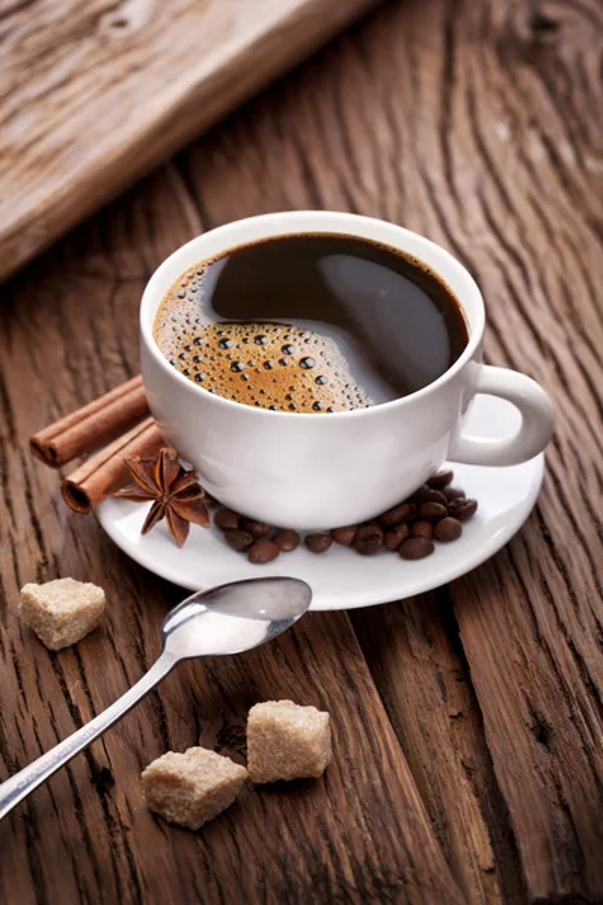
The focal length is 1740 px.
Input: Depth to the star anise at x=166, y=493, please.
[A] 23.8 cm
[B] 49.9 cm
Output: [B]
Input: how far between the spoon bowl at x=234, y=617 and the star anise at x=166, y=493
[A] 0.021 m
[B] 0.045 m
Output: [B]
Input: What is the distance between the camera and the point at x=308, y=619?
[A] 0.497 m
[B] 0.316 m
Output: [A]
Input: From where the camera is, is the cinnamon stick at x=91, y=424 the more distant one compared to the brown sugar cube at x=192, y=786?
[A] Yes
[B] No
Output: [A]
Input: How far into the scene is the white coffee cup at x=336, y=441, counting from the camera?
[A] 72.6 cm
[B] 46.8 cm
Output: [B]
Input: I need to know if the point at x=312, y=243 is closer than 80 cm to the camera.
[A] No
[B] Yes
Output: [B]
